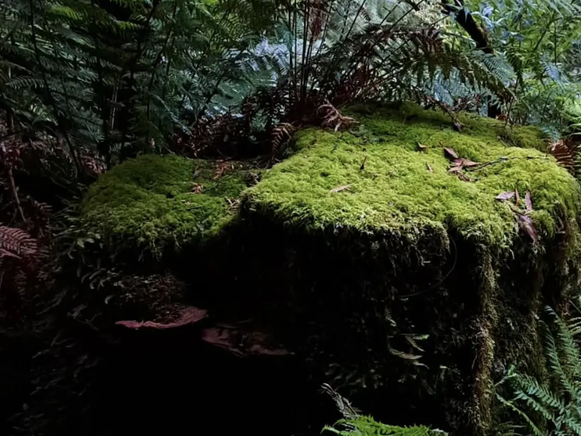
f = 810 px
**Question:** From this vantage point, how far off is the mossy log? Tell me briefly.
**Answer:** The mossy log lies at roughly 1.54 meters from the camera.

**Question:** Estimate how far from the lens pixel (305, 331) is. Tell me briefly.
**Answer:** From where the picture was taken, pixel (305, 331) is about 1.57 meters away.

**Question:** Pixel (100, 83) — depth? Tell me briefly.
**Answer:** From where the picture was taken, pixel (100, 83) is about 2.09 meters away.

